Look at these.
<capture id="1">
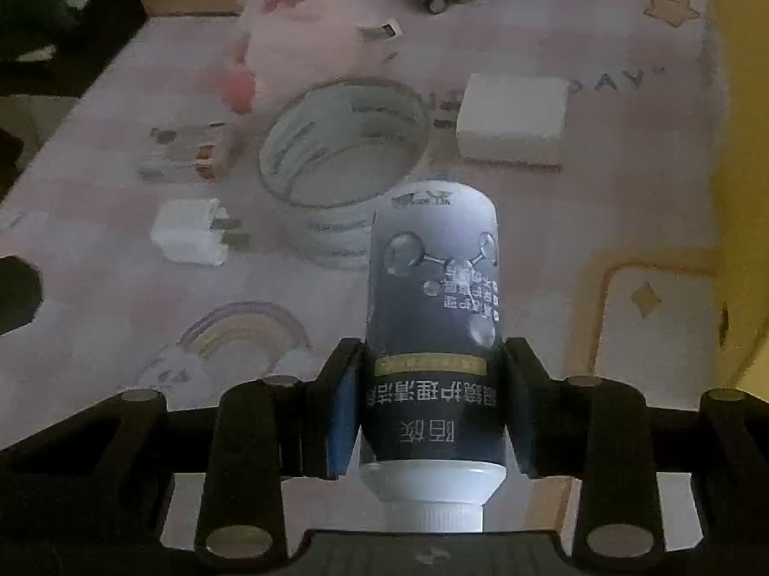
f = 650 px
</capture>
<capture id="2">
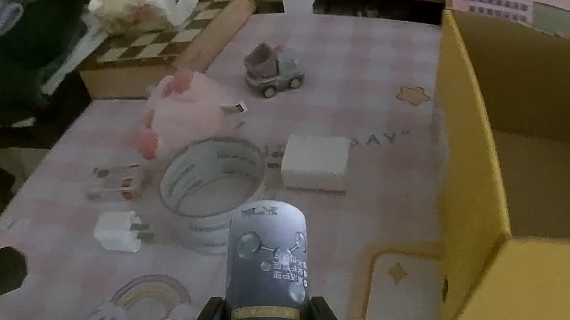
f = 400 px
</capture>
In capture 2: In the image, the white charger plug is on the left.
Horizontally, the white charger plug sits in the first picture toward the left.
